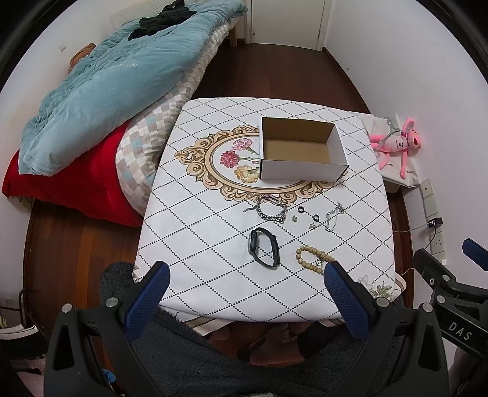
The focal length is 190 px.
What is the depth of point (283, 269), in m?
0.32
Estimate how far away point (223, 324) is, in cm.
30.6
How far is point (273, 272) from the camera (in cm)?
32.0
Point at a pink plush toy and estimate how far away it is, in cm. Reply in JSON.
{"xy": [383, 145], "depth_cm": 70.6}
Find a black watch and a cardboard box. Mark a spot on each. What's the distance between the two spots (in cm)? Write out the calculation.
Black watch: pixel (253, 237), depth ≈ 31.3 cm
Cardboard box: pixel (297, 149), depth ≈ 41.5 cm
Difference across the image ≈ 21.7 cm
Depth difference = 41.5 − 31.3 = 10.2 cm
Total distance = √(difference across the image² + depth difference²) = √(21.7² + 10.2²) = 24.0 cm
